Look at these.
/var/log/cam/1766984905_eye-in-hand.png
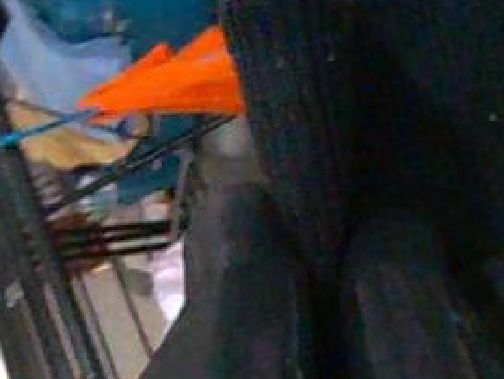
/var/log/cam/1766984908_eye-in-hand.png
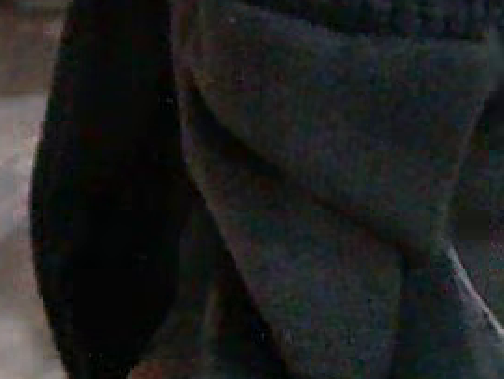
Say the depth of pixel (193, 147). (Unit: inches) Depth: 2.5 inches.
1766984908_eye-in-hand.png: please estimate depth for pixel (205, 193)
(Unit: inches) About 2.4 inches.
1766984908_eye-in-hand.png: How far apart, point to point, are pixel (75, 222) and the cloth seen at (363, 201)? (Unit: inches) About 2.2 inches apart.
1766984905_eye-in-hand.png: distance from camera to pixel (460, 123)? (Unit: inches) Somewhere near 3.7 inches.
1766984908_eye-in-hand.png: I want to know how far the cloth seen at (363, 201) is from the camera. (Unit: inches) Its depth is about 2.3 inches.
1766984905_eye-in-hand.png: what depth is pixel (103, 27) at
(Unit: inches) 39.5 inches.
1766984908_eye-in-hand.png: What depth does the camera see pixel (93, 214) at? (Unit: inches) Estimated at 4.1 inches.
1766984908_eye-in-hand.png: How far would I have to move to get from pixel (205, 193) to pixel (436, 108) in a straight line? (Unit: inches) approx 0.8 inches
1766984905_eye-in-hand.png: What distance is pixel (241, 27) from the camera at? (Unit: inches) Maybe 2.9 inches.
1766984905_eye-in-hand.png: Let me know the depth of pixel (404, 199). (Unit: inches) The camera is 3.6 inches from pixel (404, 199).
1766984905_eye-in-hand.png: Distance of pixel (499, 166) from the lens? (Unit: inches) It's 3.8 inches away.
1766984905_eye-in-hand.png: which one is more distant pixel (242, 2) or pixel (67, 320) It's pixel (67, 320).
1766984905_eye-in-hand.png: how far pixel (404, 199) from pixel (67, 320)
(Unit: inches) I'd say 20.8 inches.
